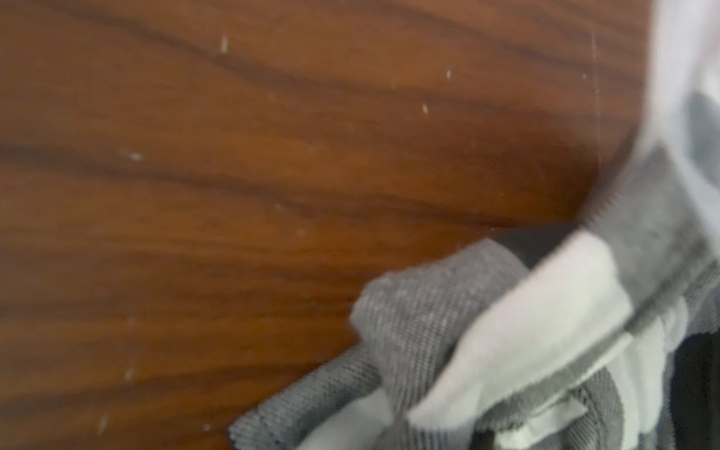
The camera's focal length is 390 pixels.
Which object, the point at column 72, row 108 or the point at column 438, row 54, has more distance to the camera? point at column 438, row 54
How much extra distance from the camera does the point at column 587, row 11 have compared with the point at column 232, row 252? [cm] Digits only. 2.1
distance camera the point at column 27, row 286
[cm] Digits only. 7.3
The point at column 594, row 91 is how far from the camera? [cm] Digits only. 11.1
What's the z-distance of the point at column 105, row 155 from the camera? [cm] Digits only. 7.2
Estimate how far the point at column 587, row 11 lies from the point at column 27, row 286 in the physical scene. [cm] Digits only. 14.3
